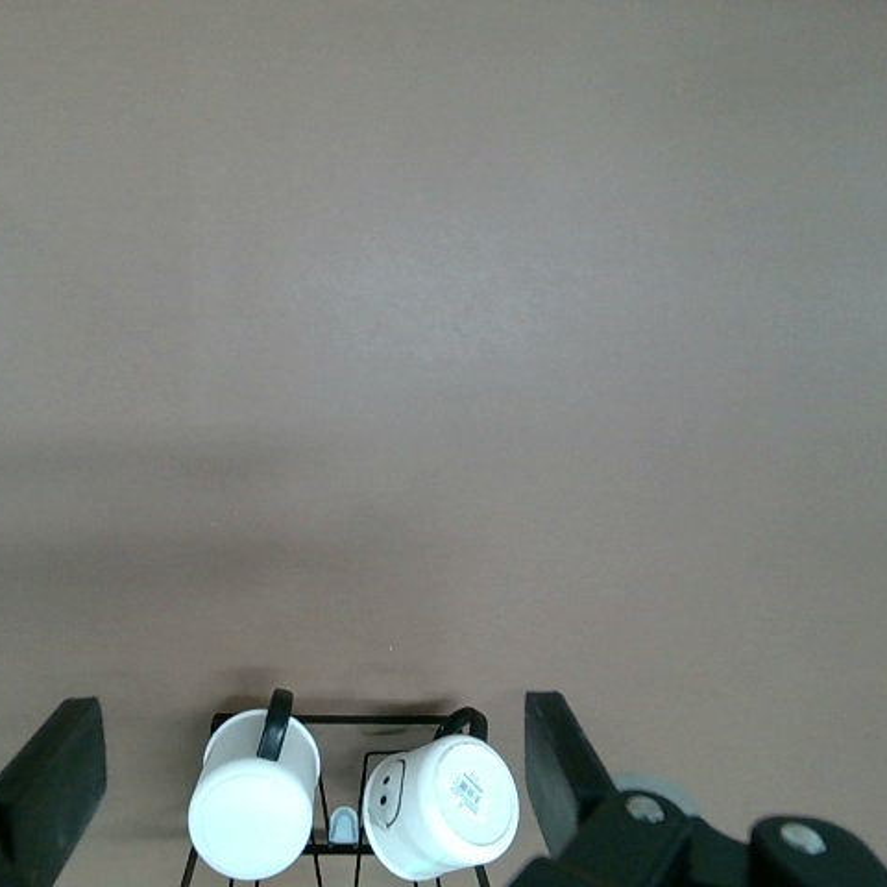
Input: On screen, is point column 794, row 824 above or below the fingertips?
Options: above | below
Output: below
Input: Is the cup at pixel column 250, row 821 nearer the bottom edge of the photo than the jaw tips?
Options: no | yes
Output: yes
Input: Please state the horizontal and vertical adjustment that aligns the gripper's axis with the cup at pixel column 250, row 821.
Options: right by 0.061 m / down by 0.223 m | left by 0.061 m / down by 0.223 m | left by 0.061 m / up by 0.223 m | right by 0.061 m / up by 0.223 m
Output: left by 0.061 m / down by 0.223 m
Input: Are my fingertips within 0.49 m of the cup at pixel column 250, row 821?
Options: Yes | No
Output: Yes
